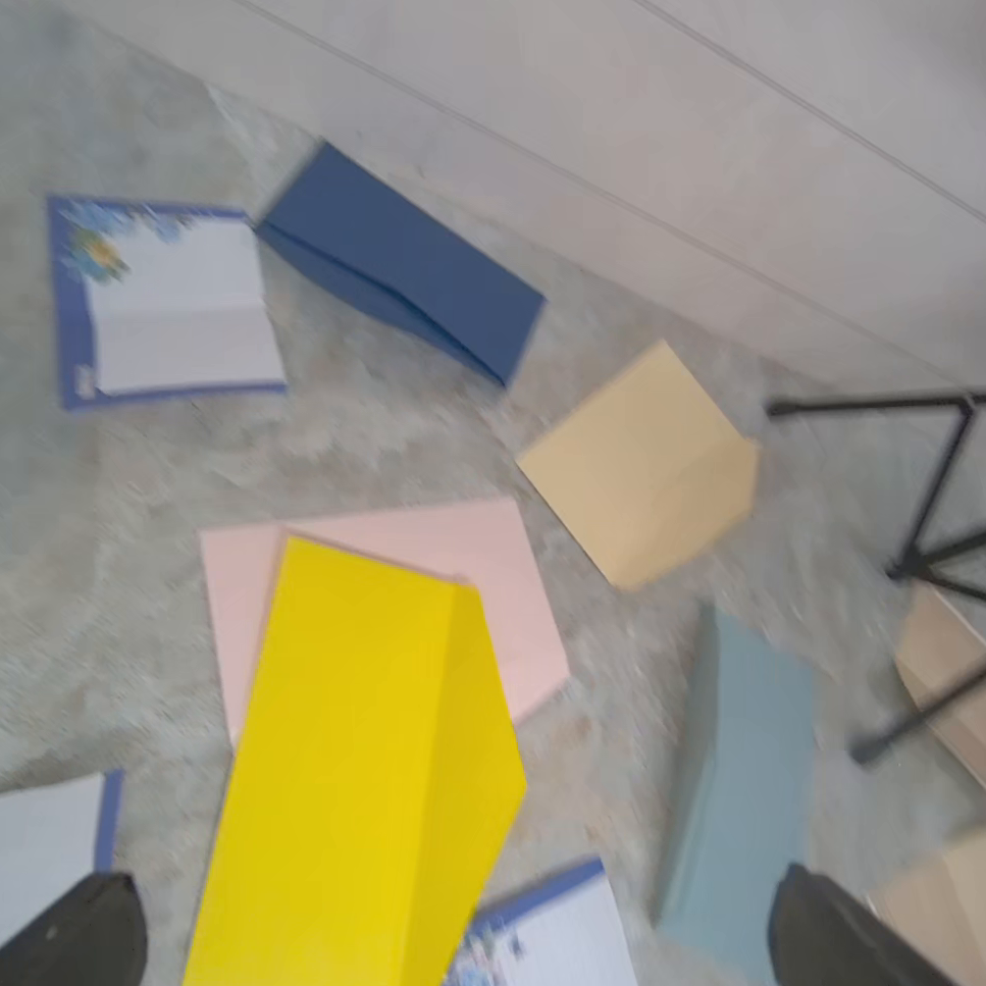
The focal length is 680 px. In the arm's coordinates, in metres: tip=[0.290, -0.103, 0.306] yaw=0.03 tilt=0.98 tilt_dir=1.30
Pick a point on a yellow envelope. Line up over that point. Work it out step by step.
Yellow envelope: at (354, 770)
Where the gripper would land: (220, 880)
Offset right in the image ≈ 0.065 m
Offset up in the image ≈ 0.050 m
Image right, in the arm's axes = (cos(yaw), sin(yaw)) = (cos(0.03), sin(0.03)) = (1.000, 0.030)
Image up, in the arm's axes = (-sin(yaw), cos(yaw)) = (-0.030, 1.000)
Move = offset right · image right + offset up · image up = 0.065 · (1.000, 0.030) + 0.050 · (-0.030, 1.000) = (0.064, 0.052) m
Goal = tip + move = (0.290, -0.103) + (0.064, 0.052) = (0.354, -0.051) m
Length of the move = √(0.064² + 0.052²) = 0.082 m
Lined up before moving (within 0.02 m)? 0.082 ≥ 0.02, so no
